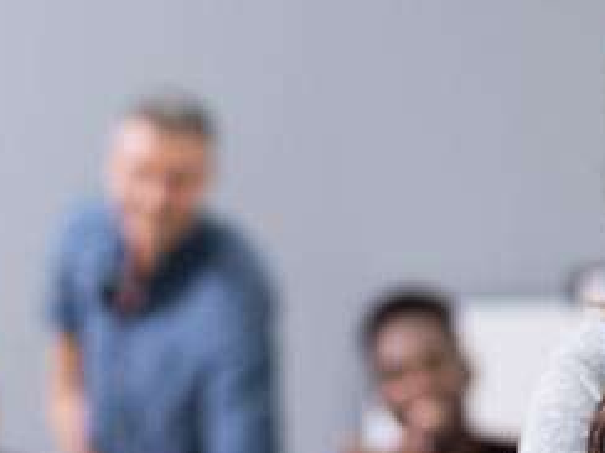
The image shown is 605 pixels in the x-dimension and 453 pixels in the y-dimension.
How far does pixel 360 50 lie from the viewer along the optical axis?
4.73 meters

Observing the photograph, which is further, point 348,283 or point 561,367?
point 348,283

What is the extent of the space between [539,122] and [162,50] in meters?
0.85

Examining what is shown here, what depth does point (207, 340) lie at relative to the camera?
177 inches

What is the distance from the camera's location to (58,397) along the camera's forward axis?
4541 mm

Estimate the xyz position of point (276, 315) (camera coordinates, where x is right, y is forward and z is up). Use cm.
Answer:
(-5, 469, -19)

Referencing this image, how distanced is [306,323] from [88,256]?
51 centimetres

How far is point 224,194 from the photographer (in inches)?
184

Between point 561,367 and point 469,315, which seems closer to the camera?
point 561,367

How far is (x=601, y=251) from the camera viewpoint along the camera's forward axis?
16.0 ft

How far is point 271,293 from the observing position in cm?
467

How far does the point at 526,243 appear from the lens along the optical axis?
486 cm

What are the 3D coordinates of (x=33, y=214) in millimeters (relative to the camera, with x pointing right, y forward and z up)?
(-551, 4564, 25)

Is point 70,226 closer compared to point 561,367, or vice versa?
point 561,367

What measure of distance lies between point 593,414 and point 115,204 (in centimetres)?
336

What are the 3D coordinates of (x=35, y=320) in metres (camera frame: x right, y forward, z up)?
(-0.54, 4.55, -0.19)

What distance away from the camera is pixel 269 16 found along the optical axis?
4.67 m

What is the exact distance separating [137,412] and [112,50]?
2.48ft

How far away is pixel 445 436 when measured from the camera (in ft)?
15.0

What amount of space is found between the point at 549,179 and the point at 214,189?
752mm

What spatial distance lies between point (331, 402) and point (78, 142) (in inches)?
30.4
